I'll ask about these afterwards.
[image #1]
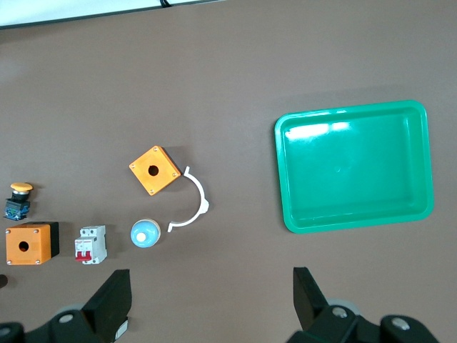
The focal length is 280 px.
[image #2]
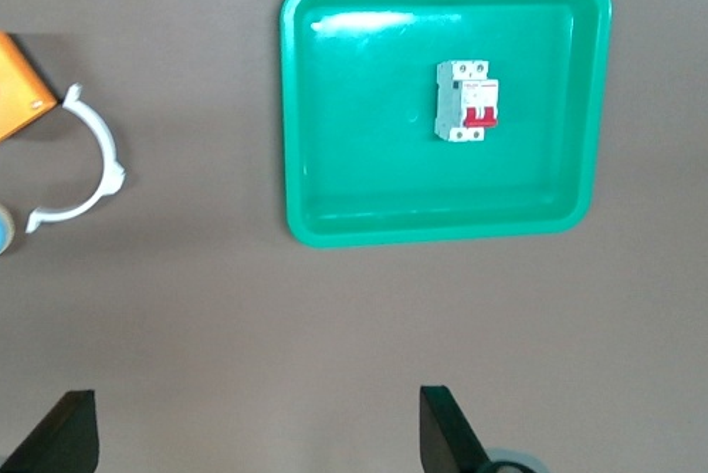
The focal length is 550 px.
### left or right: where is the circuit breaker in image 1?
left

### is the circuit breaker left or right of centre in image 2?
right

